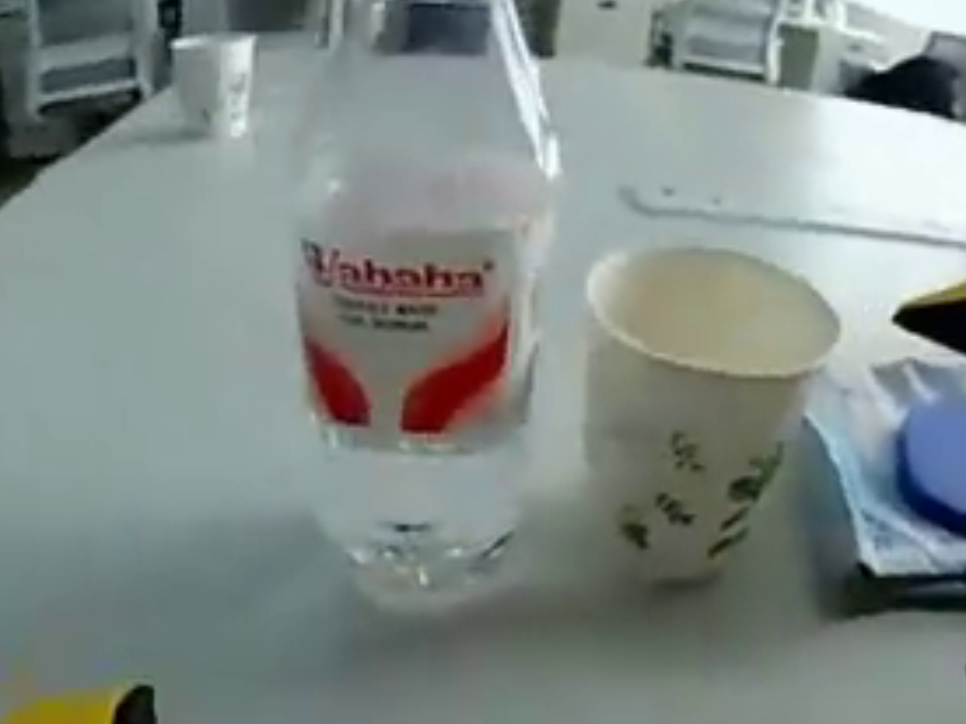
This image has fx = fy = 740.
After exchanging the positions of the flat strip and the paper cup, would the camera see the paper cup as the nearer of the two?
No.

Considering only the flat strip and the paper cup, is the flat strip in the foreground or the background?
The background.

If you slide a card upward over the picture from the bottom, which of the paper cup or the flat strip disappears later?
The flat strip.

